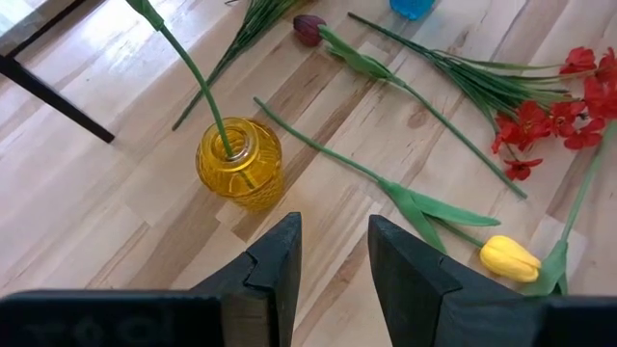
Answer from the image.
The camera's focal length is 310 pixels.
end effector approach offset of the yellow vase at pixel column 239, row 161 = 0.134 m
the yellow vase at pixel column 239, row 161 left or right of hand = left
